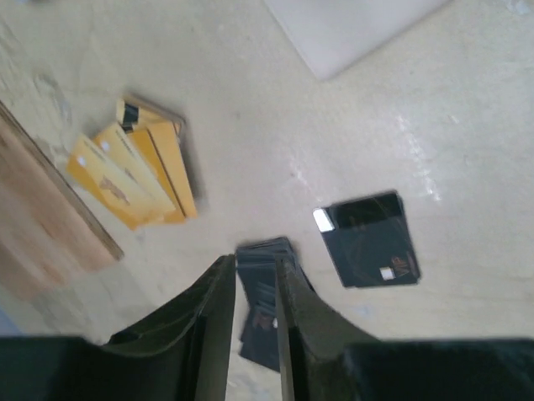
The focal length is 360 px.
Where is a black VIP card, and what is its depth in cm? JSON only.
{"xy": [363, 223], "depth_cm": 29.1}
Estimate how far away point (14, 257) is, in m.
0.431
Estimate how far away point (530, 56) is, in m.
0.209
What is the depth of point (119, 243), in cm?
38.6
